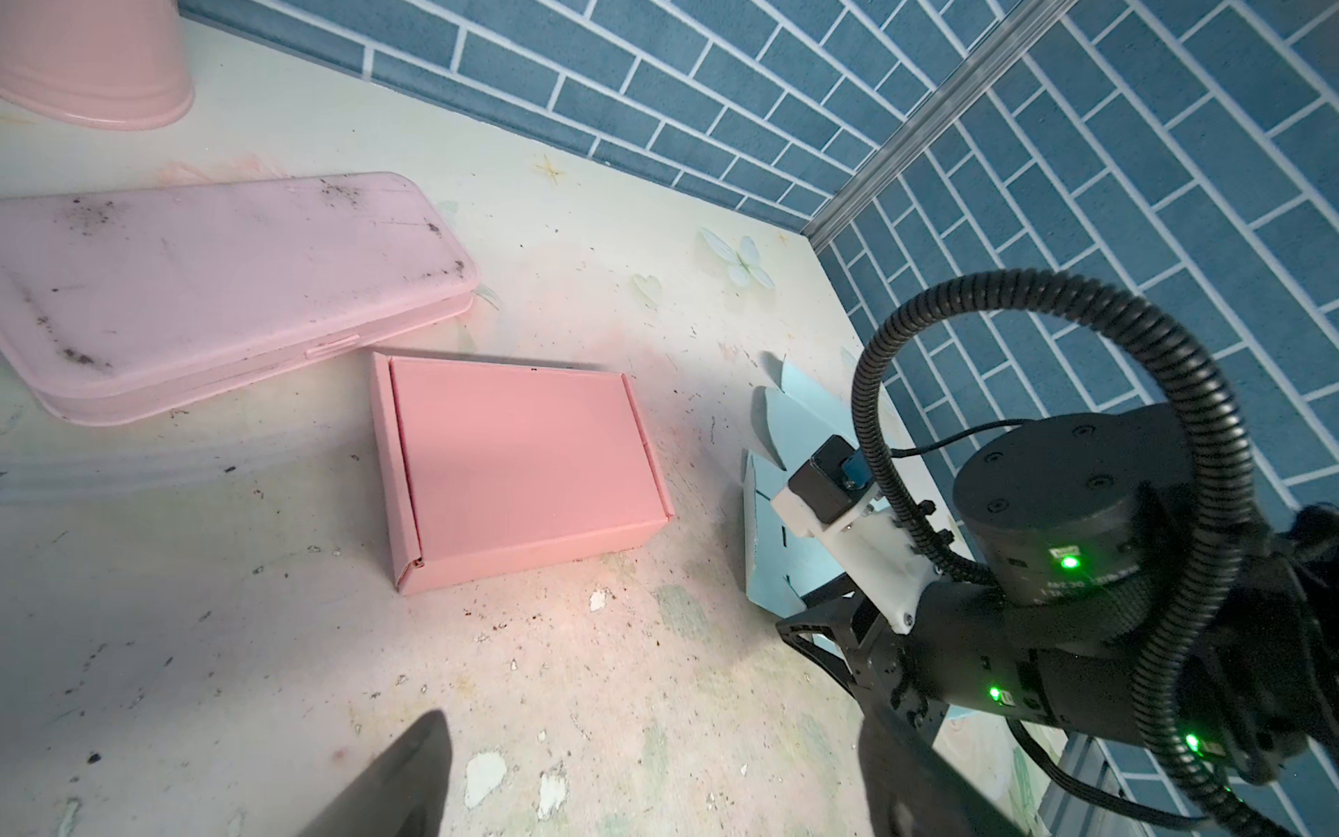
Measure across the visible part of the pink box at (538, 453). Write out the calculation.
True size ≈ 15.4 cm
Edges: (383, 474), (648, 439)
Size in the image = √((648 − 383)² + (474 − 439)²) = 267 px
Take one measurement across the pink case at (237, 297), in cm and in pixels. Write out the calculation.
True size ≈ 10.0 cm
Edges: (229, 184), (244, 384)
Size in the image = √((244 − 229)² + (384 − 184)²) = 201 px
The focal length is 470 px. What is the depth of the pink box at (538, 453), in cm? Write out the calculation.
Depth = focal length × true size ÷ size in the image = 470 × 15.4 ÷ 267 = 27.1 cm
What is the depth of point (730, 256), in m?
0.58
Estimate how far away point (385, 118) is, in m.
0.36
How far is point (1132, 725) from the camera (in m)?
0.17
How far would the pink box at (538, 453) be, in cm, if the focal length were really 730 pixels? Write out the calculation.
Depth = focal length × true size ÷ size in the image = 730 × 15.4 ÷ 267 = 42.1 cm
